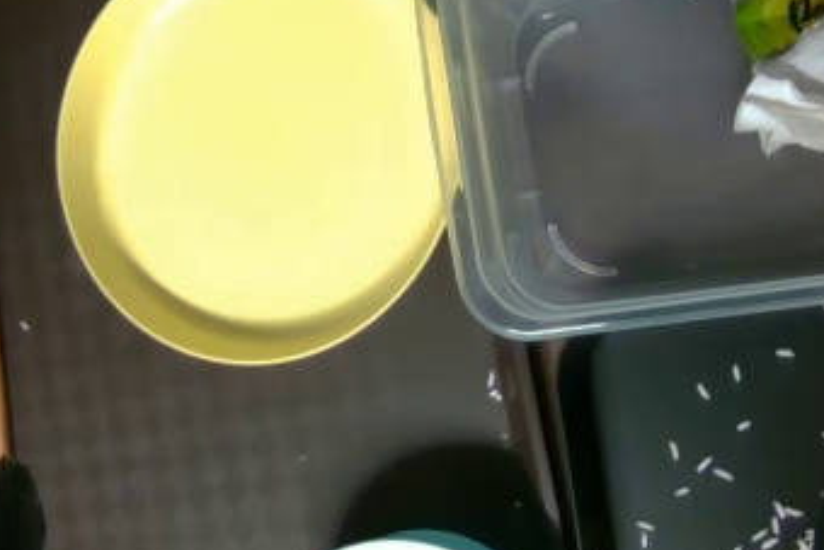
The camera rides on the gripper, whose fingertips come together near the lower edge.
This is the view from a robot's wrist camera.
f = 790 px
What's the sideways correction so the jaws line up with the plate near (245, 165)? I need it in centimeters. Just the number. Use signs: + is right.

-7.9

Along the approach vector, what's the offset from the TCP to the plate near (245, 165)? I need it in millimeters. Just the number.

259

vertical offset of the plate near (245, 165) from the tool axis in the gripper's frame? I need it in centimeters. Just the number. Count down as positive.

4.2

